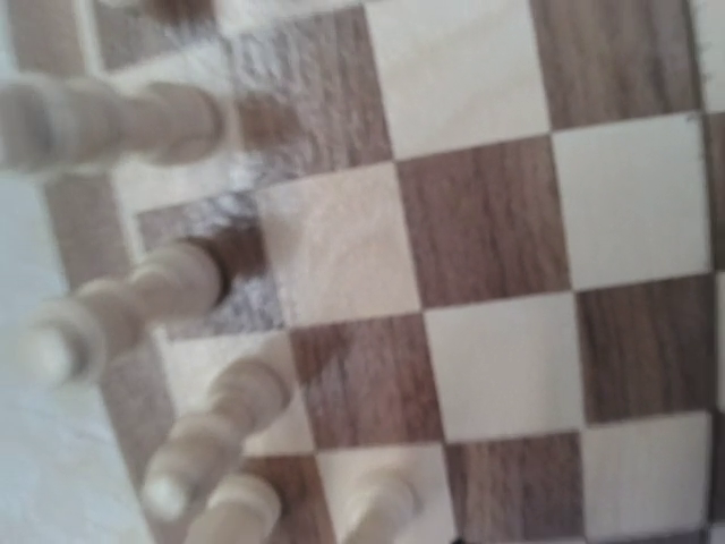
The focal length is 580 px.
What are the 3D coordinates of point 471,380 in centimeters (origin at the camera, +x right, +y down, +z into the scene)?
(2.4, 2.2, 11.8)

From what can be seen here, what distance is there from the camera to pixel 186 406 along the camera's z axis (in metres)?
0.134

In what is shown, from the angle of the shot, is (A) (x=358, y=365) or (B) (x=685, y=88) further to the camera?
(A) (x=358, y=365)

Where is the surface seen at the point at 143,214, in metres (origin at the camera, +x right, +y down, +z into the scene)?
(-0.047, -0.013, 0.123)

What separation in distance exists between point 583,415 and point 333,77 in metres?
0.085

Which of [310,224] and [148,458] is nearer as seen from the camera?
[310,224]

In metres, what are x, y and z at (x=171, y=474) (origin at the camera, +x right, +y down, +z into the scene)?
(-0.031, 0.034, 0.091)

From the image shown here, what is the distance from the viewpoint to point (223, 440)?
0.338 ft

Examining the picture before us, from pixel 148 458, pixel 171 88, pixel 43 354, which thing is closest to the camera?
pixel 43 354

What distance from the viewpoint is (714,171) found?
9.7 cm

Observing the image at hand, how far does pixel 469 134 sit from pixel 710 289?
0.057m

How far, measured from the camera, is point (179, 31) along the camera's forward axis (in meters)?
0.111

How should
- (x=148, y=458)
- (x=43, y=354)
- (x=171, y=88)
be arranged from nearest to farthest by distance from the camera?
(x=43, y=354) < (x=171, y=88) < (x=148, y=458)

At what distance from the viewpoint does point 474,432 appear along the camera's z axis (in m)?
0.121

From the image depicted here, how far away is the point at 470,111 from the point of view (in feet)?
0.341

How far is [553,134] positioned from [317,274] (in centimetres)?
5.4

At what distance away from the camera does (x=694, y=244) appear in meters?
0.101

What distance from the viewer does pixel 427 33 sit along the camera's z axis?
4.00 inches

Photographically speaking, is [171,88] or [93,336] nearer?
[93,336]

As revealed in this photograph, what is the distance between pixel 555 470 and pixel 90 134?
0.367ft

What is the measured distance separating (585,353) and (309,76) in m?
0.077

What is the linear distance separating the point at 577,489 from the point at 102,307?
0.341 ft

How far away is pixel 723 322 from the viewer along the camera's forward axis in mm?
104
